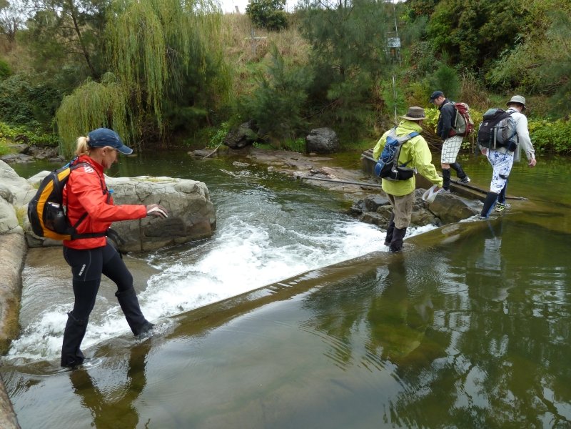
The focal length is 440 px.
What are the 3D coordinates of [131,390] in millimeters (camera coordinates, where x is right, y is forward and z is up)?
(-1073, 3074, -1227)

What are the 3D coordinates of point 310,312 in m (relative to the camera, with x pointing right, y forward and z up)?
(0.24, 4.12, -0.92)

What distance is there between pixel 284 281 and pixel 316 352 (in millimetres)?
1536

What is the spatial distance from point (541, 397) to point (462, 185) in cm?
627

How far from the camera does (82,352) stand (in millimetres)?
3646

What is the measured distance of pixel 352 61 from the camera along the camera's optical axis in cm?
1817

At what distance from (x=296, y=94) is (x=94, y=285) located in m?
15.9

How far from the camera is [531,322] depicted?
3.73 meters

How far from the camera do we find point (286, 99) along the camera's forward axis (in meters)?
18.0

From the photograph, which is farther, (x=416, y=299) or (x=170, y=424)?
(x=416, y=299)

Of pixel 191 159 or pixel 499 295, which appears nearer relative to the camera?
pixel 499 295

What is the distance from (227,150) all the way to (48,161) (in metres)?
7.21

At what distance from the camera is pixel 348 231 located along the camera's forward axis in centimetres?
823

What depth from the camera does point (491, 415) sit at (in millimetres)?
2695

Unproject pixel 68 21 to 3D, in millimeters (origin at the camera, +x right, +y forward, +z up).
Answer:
(-9910, 20094, 8803)

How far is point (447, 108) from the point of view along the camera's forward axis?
24.9ft

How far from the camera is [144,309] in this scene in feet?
16.3

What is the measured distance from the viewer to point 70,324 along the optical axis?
339 centimetres

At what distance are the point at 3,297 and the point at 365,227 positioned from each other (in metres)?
5.92

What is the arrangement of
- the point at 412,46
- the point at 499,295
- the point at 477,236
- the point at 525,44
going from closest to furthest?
the point at 499,295, the point at 477,236, the point at 525,44, the point at 412,46

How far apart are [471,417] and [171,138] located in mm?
20569

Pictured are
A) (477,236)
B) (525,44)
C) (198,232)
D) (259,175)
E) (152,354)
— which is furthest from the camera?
(525,44)

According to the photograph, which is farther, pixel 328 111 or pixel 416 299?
pixel 328 111
